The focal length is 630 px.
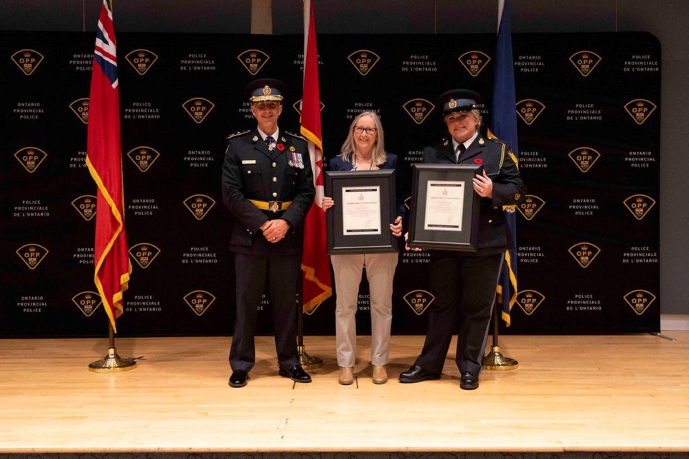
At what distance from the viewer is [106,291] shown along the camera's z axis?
4180mm

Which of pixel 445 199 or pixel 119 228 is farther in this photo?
pixel 119 228

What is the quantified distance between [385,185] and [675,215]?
3.06 meters

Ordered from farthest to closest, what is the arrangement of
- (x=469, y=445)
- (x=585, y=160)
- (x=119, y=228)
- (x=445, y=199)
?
(x=585, y=160) > (x=119, y=228) > (x=445, y=199) > (x=469, y=445)

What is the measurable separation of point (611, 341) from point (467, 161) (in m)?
2.27

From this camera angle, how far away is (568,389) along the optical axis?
3.69 meters

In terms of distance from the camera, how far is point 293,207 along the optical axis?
3785 mm

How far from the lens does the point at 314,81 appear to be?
4.29 m

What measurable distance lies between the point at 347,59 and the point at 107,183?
214 centimetres

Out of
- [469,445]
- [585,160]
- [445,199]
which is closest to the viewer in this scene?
[469,445]

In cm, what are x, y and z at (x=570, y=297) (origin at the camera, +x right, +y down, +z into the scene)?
(186, 56, 516)

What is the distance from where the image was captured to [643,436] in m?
2.88

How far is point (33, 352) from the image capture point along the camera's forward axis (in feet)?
15.3

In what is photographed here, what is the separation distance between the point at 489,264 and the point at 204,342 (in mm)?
2447

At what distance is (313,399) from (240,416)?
47cm

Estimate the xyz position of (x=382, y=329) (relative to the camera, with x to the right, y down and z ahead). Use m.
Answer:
(0.23, 0.61, 3.81)

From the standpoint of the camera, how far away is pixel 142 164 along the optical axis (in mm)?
5066

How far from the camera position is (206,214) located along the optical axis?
201 inches

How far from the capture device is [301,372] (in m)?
3.88

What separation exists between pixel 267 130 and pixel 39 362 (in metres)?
2.31

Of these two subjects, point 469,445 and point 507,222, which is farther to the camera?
point 507,222

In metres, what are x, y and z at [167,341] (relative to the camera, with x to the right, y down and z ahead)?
(-1.42, 0.89, 5.01)

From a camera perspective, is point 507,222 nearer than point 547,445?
No
